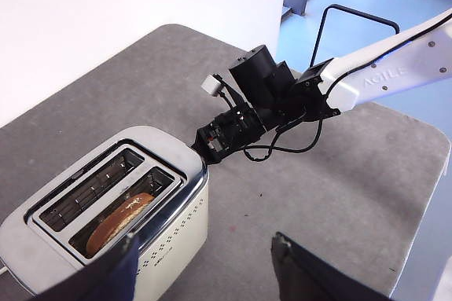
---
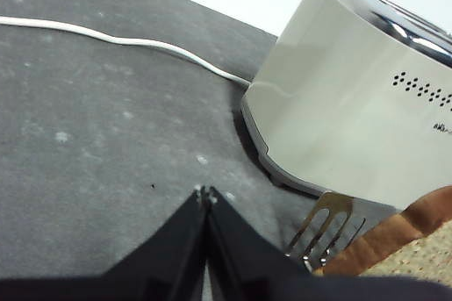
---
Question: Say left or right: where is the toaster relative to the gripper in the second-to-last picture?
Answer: left

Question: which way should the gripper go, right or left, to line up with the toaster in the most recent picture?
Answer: right

